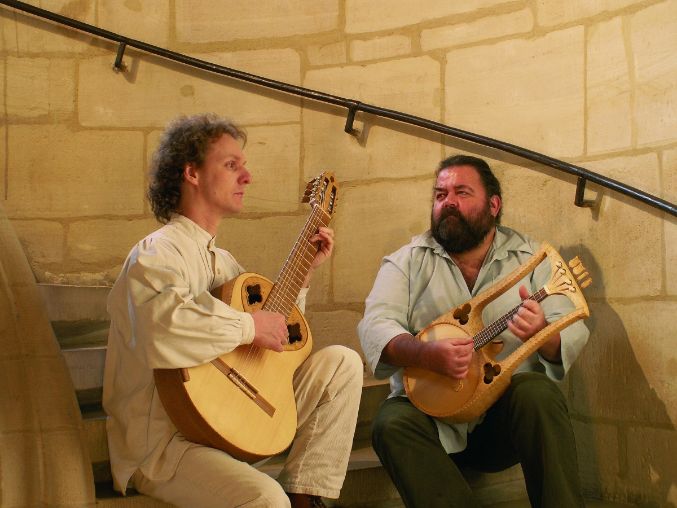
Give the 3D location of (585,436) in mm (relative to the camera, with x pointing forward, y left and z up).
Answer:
(2553, -1093, -808)

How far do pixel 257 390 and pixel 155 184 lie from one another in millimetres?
850

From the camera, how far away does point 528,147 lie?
2.82 metres

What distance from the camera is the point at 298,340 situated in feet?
6.31

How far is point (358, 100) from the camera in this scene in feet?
10.4

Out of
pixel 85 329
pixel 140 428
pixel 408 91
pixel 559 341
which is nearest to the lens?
pixel 140 428

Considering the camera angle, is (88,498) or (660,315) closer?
(88,498)

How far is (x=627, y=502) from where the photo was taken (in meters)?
2.39

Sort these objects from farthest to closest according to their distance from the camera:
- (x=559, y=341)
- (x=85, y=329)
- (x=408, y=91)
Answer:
(x=408, y=91) > (x=85, y=329) > (x=559, y=341)

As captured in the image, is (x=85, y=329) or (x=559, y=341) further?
(x=85, y=329)

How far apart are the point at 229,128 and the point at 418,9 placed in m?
1.56

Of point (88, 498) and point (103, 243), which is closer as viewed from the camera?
point (88, 498)

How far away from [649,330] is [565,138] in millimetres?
957

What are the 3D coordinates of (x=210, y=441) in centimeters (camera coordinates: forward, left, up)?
(157, 35, -51)

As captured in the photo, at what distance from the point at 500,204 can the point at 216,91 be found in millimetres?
1706

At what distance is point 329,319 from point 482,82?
147 centimetres

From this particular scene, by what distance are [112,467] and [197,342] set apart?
526 mm

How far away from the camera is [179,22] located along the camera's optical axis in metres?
3.33

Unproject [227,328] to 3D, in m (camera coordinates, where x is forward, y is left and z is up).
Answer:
(1.58, 0.30, -0.20)

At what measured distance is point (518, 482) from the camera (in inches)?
93.2

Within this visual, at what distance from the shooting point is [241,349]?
1698 mm

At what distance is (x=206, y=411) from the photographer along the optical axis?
153 centimetres

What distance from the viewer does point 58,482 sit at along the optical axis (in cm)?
170
